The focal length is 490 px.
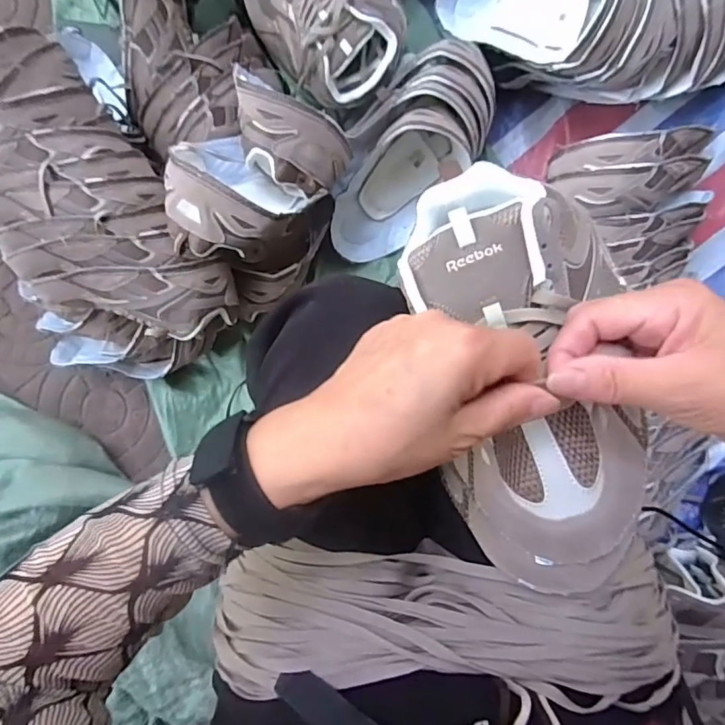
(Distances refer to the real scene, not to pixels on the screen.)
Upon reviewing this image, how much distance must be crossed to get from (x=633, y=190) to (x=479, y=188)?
43.2 centimetres

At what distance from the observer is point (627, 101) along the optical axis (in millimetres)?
752

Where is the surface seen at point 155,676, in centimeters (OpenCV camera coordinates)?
(-30.3, 46.0, 72.0)

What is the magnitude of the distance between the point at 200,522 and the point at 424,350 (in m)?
0.12

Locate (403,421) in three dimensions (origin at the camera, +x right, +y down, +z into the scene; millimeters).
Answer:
(17, 25, 207)

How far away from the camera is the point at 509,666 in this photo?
1.018 feet

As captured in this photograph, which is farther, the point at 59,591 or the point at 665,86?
the point at 665,86

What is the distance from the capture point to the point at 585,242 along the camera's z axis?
31.3cm

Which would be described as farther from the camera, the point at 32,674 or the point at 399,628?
the point at 399,628

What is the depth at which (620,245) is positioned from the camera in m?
0.65

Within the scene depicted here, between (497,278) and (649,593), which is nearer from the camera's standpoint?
(497,278)

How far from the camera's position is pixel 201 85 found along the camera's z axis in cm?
71.5

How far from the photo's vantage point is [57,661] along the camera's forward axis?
21.4 cm

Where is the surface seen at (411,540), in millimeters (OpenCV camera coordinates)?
(39, 142, 391)

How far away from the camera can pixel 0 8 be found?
0.90 meters

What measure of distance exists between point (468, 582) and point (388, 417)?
20.4 centimetres

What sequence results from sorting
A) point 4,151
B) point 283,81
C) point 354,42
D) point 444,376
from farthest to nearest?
point 283,81
point 354,42
point 4,151
point 444,376

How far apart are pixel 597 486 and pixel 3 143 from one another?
724 mm

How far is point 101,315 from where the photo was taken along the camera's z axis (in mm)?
705

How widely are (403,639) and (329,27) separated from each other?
2.391 feet

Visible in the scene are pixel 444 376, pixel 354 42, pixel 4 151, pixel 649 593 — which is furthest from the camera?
pixel 354 42

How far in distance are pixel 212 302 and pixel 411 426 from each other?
49.5cm

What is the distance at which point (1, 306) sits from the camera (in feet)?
2.94
